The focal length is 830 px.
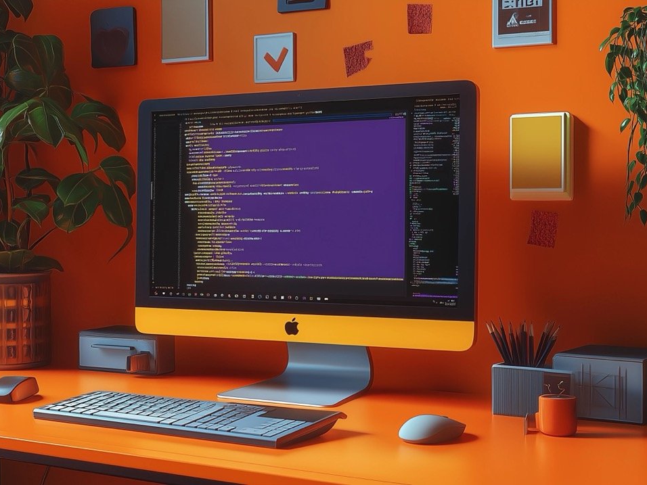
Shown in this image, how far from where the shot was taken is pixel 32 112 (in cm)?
163

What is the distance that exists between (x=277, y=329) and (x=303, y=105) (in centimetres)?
41

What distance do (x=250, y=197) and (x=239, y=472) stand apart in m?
0.64

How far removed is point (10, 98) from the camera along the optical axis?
75.6 inches

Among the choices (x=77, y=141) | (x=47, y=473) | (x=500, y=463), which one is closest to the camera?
(x=500, y=463)

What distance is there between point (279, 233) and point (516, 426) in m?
0.53

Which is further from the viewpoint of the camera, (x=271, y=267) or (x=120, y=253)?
(x=120, y=253)

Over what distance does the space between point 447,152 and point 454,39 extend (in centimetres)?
34

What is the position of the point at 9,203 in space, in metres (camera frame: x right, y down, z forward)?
(-0.71, -0.09, 1.84)

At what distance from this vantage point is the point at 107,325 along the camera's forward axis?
1.99 metres

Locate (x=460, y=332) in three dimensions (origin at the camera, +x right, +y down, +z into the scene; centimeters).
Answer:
(22, 15, 137)

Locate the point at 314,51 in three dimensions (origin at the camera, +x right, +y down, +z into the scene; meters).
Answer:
(-0.02, -0.41, 1.76)

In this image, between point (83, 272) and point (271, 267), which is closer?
point (271, 267)

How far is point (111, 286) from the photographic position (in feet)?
6.51

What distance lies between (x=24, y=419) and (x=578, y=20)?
117 centimetres

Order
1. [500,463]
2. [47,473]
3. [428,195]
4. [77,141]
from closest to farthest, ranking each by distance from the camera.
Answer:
[500,463], [428,195], [77,141], [47,473]

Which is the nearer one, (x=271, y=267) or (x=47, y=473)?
(x=271, y=267)

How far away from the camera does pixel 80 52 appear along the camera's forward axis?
2021 mm

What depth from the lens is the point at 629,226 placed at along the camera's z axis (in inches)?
58.5

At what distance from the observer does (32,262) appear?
1865mm

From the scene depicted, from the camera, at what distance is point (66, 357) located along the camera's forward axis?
2041mm

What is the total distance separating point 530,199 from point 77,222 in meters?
0.90

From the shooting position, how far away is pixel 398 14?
1675mm
